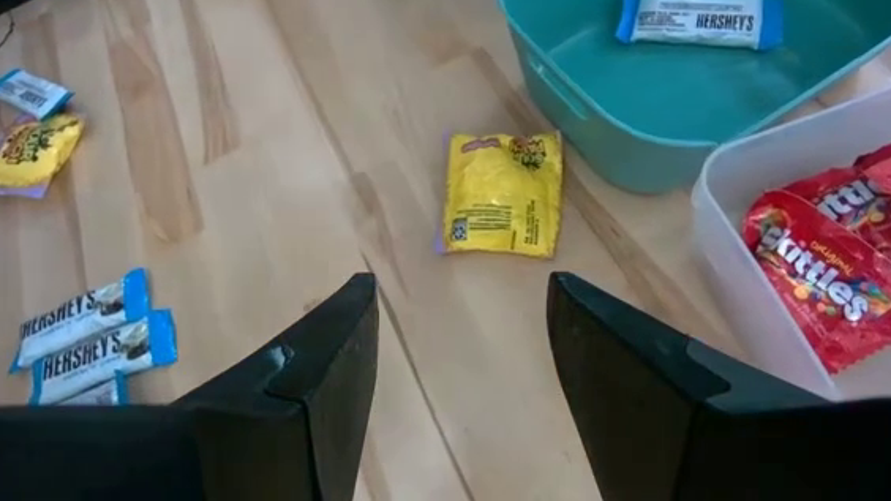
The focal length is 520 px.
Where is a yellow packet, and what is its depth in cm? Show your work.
Position in the image: (507, 193)
Endpoints: (499, 253), (505, 134)
Size in pixels = √((505 - 499)² + (253 - 134)²) = 119 px
Actual size ≈ 6.9 cm
Depth = focal length × actual size / size in pixels = 520 × 6.9 / 119 = 30.2 cm
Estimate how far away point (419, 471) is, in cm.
25.0
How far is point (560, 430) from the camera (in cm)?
24.5
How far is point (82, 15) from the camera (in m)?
0.456
